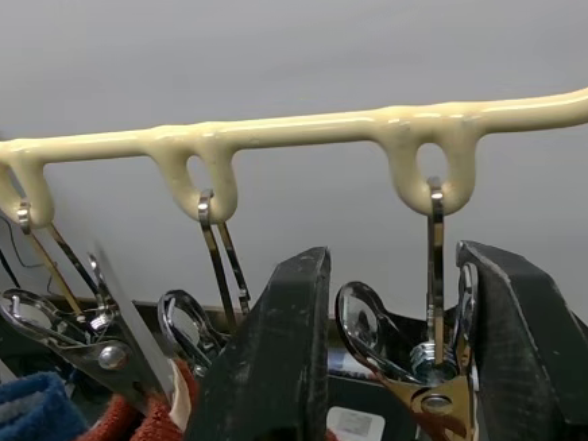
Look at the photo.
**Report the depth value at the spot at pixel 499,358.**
7.8 centimeters.

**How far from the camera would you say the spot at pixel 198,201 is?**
12.9 centimeters.

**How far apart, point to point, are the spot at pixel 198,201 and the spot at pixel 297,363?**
6.9 centimeters.

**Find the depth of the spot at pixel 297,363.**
6.8 centimeters.

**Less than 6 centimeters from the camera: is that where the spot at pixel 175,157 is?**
No.

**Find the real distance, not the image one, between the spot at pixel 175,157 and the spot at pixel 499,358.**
8.2 centimeters.

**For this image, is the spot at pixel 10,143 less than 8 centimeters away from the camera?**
No.

